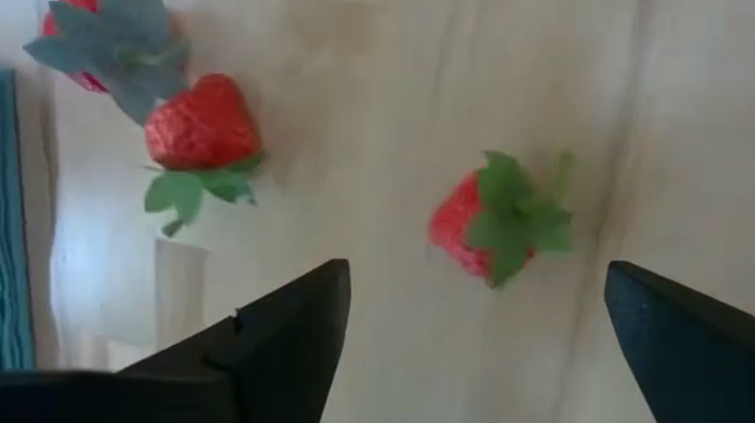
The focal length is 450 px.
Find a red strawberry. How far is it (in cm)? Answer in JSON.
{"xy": [201, 134], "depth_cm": 14.7}
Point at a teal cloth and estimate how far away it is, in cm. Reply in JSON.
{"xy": [11, 354], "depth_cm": 21.3}
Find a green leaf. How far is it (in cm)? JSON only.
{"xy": [49, 49], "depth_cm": 14.1}
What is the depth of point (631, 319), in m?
0.094
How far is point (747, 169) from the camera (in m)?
0.152
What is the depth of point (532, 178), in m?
0.164
